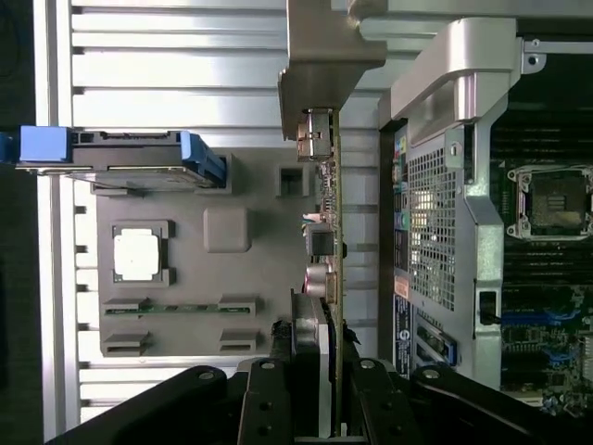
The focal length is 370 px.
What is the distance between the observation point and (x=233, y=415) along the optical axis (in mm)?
98

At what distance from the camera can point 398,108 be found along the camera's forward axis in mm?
307

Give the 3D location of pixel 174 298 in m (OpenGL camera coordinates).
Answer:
(-0.123, -0.073, -0.370)

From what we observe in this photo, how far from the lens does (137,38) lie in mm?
370

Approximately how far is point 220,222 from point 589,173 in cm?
37.3

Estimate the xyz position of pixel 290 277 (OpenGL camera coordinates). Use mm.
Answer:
(-5, -53, -378)

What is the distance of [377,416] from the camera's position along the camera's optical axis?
7.9cm

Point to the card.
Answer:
[332, 213]

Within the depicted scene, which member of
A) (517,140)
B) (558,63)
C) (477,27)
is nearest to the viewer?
(477,27)

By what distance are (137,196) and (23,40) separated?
129.1 cm

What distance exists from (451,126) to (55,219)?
1.242 ft

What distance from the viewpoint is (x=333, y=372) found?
0.116m

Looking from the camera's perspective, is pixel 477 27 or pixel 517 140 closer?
pixel 477 27

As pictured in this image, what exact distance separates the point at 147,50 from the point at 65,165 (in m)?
0.210

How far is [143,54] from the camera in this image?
0.370 metres

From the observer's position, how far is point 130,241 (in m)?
0.353

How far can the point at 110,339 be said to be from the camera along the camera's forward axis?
353 millimetres

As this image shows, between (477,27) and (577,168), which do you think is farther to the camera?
(577,168)
